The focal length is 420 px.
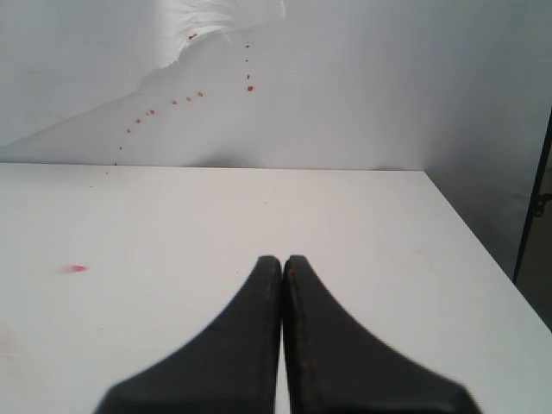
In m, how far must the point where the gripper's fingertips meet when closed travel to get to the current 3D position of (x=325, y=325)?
0.043

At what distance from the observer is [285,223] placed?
576 millimetres

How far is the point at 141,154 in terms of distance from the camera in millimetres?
739

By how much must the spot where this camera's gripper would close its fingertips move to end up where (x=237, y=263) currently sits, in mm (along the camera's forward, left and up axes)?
(371, 45, -51)

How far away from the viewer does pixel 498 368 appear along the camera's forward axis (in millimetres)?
365

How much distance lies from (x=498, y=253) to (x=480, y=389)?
0.504 m

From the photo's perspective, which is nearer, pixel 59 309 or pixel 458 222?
pixel 59 309

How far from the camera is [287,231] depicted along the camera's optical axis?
0.557m

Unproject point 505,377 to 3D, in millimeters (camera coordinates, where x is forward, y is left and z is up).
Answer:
(357, -192, -156)

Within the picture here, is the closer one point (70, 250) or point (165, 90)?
point (70, 250)

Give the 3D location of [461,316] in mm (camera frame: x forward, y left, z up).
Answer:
(421, -183, -124)

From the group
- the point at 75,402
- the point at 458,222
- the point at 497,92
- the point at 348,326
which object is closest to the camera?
the point at 348,326

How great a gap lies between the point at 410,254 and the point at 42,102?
0.608 m

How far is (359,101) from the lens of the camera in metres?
0.699

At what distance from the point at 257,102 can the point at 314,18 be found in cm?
15.5

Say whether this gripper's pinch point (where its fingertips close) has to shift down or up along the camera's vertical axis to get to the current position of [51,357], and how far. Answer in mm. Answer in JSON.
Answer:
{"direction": "down", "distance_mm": 107}

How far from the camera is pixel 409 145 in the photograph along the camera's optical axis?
73.4cm

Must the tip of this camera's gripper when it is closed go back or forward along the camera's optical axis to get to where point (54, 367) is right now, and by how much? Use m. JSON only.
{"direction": "forward", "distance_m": 0.232}

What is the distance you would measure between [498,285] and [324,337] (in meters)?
0.467

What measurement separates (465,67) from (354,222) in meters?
0.309

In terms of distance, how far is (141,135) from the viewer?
723 mm

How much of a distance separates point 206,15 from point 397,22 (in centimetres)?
28.2

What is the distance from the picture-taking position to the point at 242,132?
2.384 ft

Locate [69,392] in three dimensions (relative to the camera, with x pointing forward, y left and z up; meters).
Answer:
(0.331, 0.159, -0.156)

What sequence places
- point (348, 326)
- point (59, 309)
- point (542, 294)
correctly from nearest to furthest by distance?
point (348, 326), point (59, 309), point (542, 294)

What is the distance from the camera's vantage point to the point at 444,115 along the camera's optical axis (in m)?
0.702

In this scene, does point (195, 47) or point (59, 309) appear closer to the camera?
point (59, 309)
